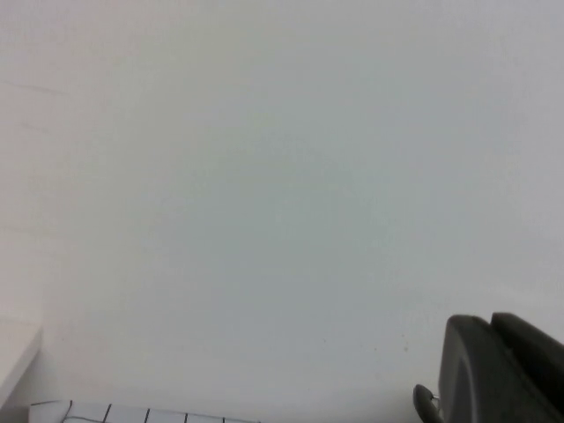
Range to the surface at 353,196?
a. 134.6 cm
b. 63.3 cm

b. 63.3 cm

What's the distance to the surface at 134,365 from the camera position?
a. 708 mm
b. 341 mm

a. 708 mm

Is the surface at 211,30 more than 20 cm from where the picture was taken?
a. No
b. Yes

b. Yes

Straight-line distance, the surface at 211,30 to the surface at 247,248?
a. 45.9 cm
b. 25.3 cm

b. 25.3 cm

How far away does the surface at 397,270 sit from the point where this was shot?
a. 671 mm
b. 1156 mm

a. 671 mm

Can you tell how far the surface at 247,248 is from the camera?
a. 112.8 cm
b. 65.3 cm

b. 65.3 cm

